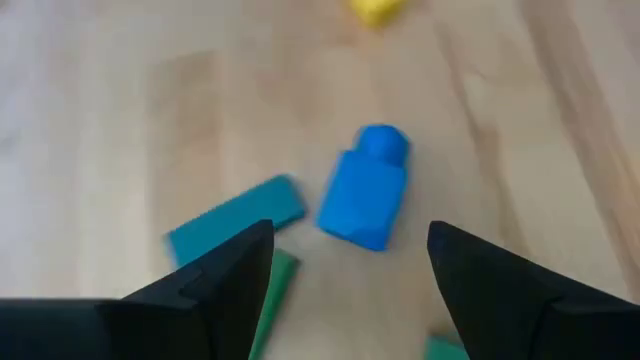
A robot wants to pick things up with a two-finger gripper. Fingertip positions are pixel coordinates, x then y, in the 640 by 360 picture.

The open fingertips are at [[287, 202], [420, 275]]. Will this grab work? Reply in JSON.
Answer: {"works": true}

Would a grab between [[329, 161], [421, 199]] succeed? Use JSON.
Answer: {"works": true}

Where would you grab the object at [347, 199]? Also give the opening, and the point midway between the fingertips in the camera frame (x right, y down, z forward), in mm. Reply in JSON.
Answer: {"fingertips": [[319, 173], [422, 207]], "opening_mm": 55, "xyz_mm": [24, 4, 165]}

